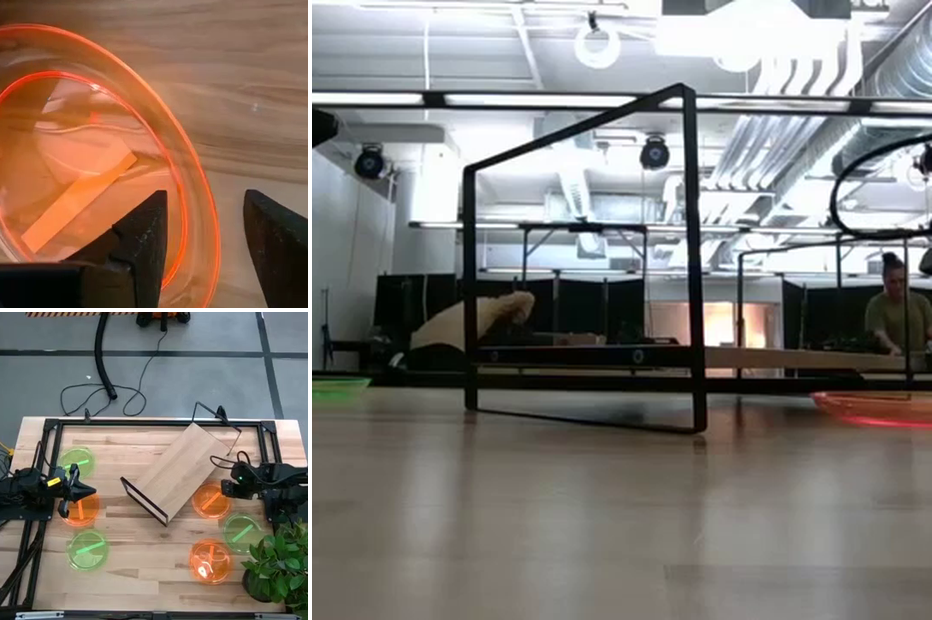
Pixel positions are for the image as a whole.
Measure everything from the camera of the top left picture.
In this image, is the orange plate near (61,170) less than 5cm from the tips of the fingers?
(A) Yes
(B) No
(B) No
